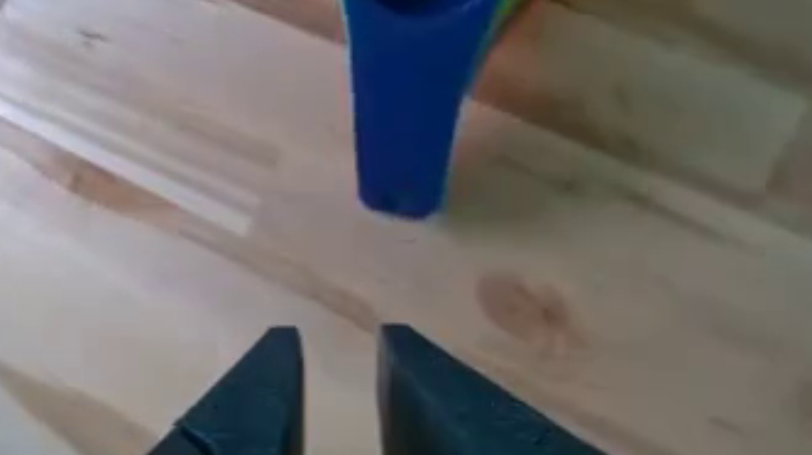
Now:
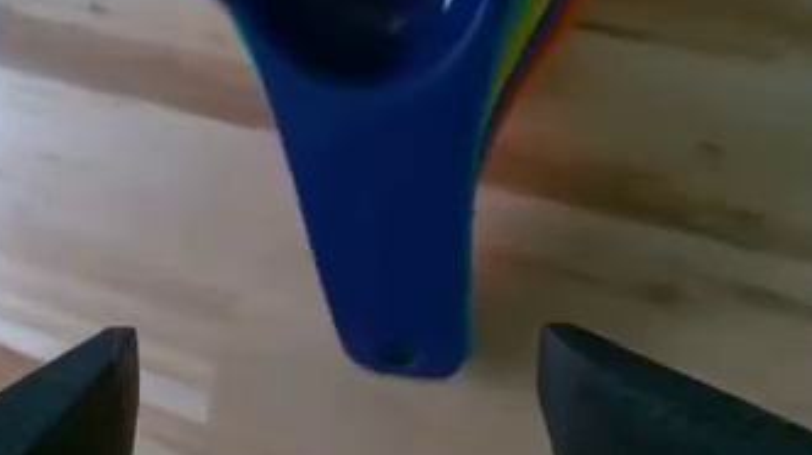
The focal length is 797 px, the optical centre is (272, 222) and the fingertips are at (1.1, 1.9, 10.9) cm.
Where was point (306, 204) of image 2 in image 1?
[357, 92]
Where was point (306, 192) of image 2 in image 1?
[359, 83]
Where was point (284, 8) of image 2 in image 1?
out of view
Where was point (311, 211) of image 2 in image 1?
[359, 97]
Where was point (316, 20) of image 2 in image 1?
out of view
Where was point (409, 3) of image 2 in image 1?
out of view
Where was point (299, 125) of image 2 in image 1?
[363, 36]
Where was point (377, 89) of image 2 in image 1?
[415, 20]
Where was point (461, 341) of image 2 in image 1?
[435, 198]
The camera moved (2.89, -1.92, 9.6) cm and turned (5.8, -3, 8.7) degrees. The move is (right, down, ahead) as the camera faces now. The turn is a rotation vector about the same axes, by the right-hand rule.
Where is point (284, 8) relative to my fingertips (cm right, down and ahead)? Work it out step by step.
Same point in image 1: out of view, so can't triangulate
Estimated depth ~ 15.8 cm
Right of the camera = (x - centre x) * depth / focal length = (284 - 272) * 15.8 / 797 = 0.2 cm
Down from the camera = (y - centre y) * depth / focal length = (8 - 222) * 15.8 / 797 = -4.2 cm
Offset = (right, down, depth) - fingertips = (0.2, -4.2, 15.8) - (1.1, 1.9, 10.9) = (-0.9, -6.1, 4.9) cm
Between the fingers? no
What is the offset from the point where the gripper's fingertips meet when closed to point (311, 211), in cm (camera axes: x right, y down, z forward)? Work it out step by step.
Same point in image 1: (359, 97)
Lens distortion: small
With the camera's turn undone = (359, 97) rotated by (-5.8, 3, -8.7) degrees = (386, 163)
Parallax in x = 386 - 311 = 75 px
Pixels from centre = 386 - 272 = 114 px
Depth = (focal length * move right - pixels from centre * move ahead) / parallax = (797 * 2.89 - 114 * 9.6) / 75 = (2303.33 - 1094.4) / 75 = 1208.93 / 75 = 16.1 cm
Right of the camera = (x - centre x) * depth / focal length = (311 - 272) * 16.1 / 797 = 0.8 cm
Down from the camera = (y - centre y) * depth / focal length = (211 - 222) * 16.1 / 797 = -0.2 cm
Offset = (right, down, depth) - fingertips = (0.8, -0.2, 16.1) - (1.1, 1.9, 10.9) = (-0.3, -2.1, 5.2) cm
Between the fingers? no
